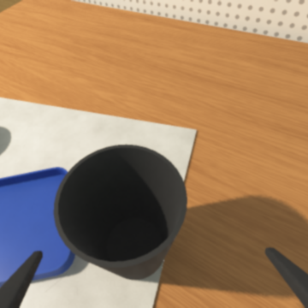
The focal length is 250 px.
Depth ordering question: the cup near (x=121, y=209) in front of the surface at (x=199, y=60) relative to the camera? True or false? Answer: True
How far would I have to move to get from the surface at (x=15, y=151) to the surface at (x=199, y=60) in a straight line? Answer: It's about 32.9 centimeters.
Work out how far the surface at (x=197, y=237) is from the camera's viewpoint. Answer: Close to 25.1 centimeters.
